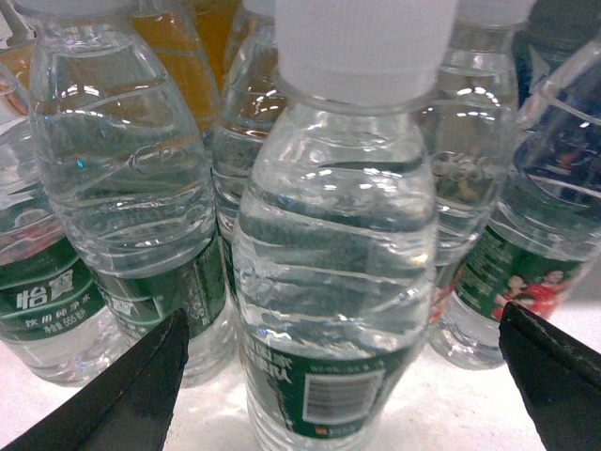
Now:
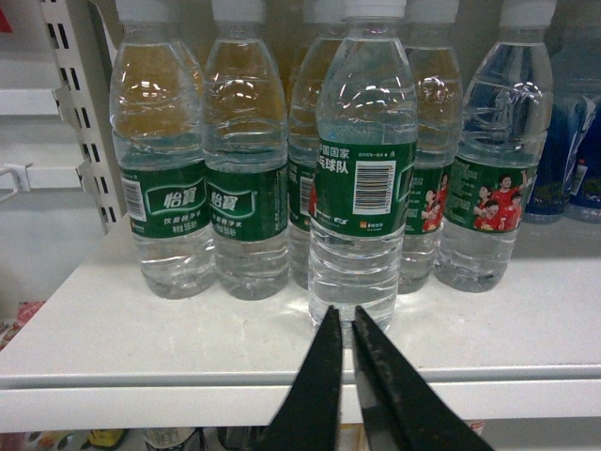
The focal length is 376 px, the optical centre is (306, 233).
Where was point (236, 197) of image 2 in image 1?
[130, 303]
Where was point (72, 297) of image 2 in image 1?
out of view
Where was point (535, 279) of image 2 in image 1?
hidden
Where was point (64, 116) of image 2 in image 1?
out of view
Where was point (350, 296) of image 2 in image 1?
out of view
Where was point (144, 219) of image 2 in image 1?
out of view
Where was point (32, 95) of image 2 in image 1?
out of view
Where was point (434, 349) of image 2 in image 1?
out of view
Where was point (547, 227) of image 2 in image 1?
hidden
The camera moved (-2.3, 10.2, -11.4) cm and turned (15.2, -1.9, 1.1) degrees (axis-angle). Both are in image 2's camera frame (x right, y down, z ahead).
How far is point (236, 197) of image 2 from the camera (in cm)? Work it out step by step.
Same point in image 1: (130, 303)
Lens distortion: small
Corrected for the turn = (130, 303) rotated by (-15.2, 1.9, -1.1) degrees = (132, 416)
Parallax in y = 416 - 197 = 219 px
Pixels from centre = 416 - 233 = 183 px
Depth = (focal length × move down - pixels from centre × move ahead) / parallax = (376 × 10.2 - 183 × (-11.4)) / 219 = (3835.2 - (-2086.2)) / 219 = 5921.4 / 219 = 27.0 cm
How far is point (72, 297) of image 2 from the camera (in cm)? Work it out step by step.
Same point in image 1: out of view, so can't triangulate
Depth ≈ 32.4 cm
